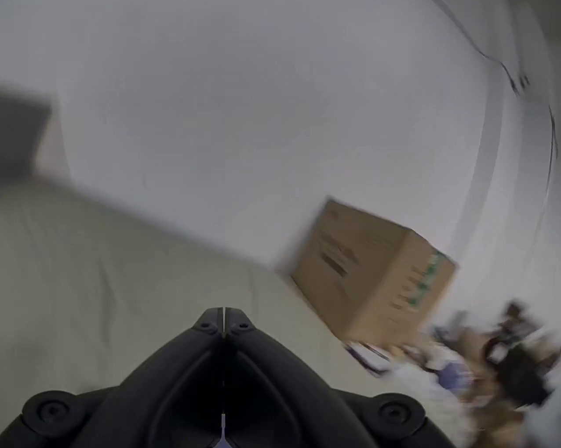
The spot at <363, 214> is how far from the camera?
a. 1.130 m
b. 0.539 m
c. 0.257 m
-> a.
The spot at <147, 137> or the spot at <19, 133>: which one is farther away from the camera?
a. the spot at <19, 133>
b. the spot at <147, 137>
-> b.
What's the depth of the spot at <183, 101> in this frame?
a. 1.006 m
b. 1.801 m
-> a.
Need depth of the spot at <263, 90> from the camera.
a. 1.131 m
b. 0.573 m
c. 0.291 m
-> a.
